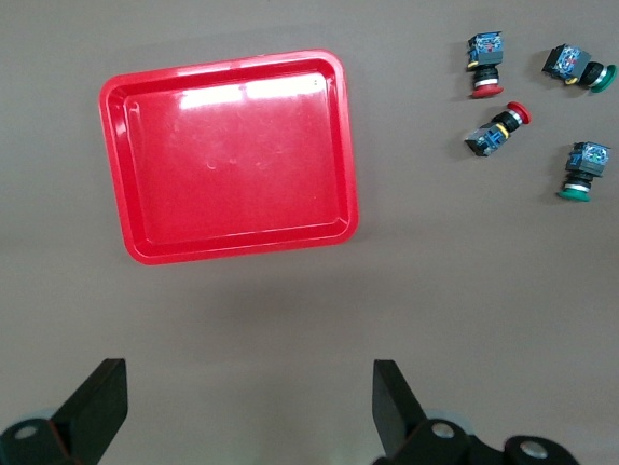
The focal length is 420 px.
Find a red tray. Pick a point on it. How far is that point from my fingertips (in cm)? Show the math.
Where the fingertips would meet: at (251, 368), depth ~ 16.4 cm
Red tray: at (230, 158), depth ~ 60.6 cm
Forward = object depth - fingertip depth = 60.6 - 16.4 = 44.2 cm
Right of the fingertips ~ -5.8 cm
Down from the fingertips ~ -13.8 cm
Straight-line distance = sqrt(forward**2 + right**2 + down**2) = sqrt(44.2**2 + (-5.8)**2 + (-13.8)**2) = 46.7 cm
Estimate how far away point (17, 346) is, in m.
0.668
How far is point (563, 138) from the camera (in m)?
0.588
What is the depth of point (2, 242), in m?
0.636
